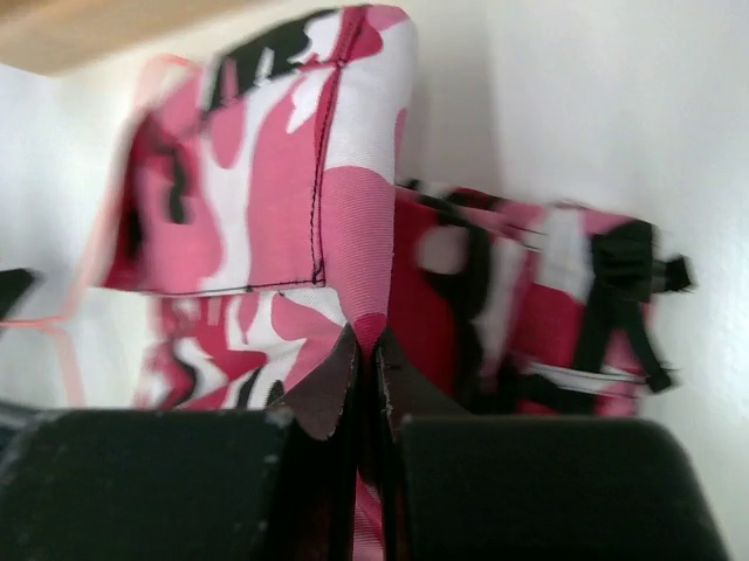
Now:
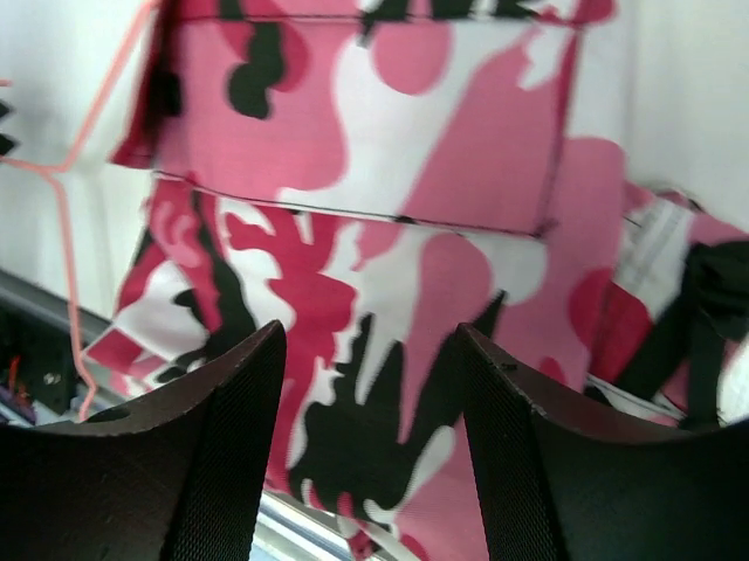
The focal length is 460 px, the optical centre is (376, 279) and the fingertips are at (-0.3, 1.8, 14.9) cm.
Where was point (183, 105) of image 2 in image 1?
[147, 232]
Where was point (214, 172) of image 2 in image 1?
[168, 278]
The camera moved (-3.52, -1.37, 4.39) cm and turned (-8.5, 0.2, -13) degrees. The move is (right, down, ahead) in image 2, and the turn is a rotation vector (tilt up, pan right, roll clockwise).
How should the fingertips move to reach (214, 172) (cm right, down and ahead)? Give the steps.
In image 1: (168, 278)
Lens distortion: small
Corrected for the turn = (168, 278) rotated by (8.5, -0.2, 13) degrees = (176, 161)
Parallax in x = 176 - 214 = -38 px
Pixels from centre = 176 - 376 = -200 px
Depth = (focal length * move right - pixels from centre * move ahead) / parallax = (460 * (-3.52) - (-200) * 4.39) / (-38) = (-1619.2 - (-878)) / (-38) = -741.2 / (-38) = 19.5 cm
Right of the camera = (x - centre x) * depth / focal length = (214 - 376) * 19.5 / 460 = -6.9 cm
Down from the camera = (y - centre y) * depth / focal length = (172 - 279) * 19.5 / 460 = -4.5 cm
From the fingertips = (right, down, depth) - fingertips = (-6.9, -4.5, 19.5) - (-0.3, 1.8, 14.9) = (-6.6, -6.3, 4.6) cm
Between the fingers? no
